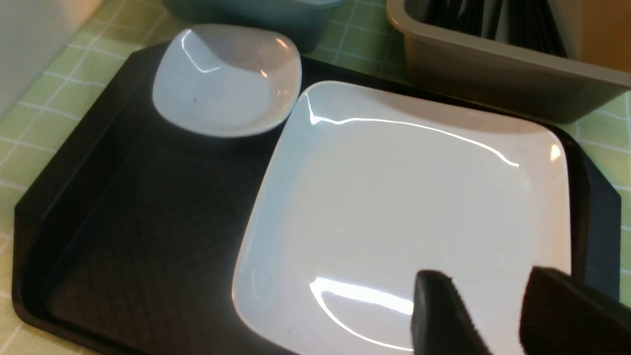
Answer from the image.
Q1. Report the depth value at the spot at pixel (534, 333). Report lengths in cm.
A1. Around 11.8 centimeters.

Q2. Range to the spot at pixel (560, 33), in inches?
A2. Around 18.6 inches.

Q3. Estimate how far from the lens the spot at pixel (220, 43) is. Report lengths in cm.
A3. Around 41.8 centimeters.

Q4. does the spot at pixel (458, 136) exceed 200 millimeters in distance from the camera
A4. Yes.

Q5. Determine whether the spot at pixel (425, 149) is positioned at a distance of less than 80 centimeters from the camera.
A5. Yes.

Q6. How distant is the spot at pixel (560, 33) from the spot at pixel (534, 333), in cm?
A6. Around 45.1 centimeters.

